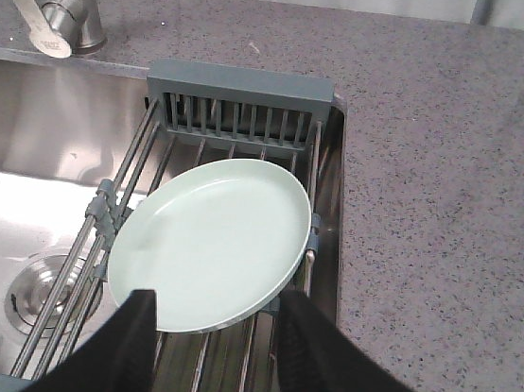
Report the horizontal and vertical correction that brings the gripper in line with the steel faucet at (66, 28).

139 millimeters left, 66 millimeters up

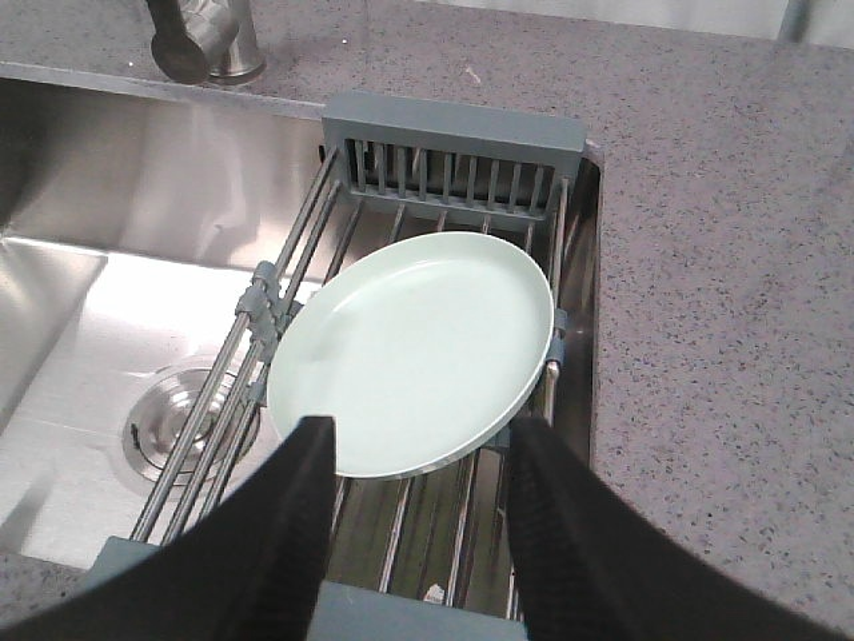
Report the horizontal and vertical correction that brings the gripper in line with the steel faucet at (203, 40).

141 millimeters left, 70 millimeters up

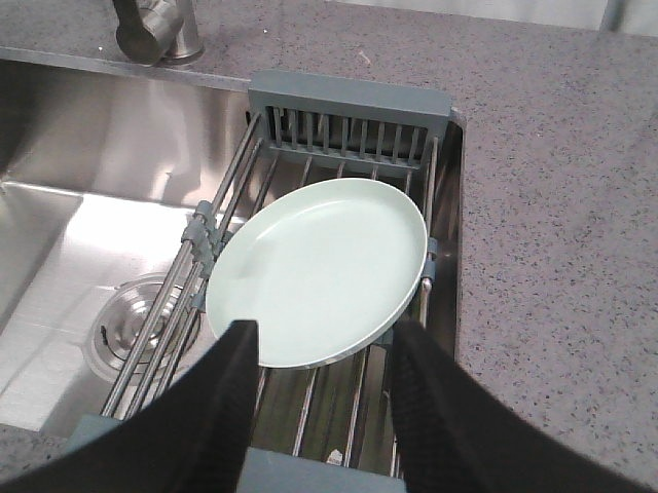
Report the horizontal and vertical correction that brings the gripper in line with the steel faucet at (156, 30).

141 millimeters left, 71 millimeters up

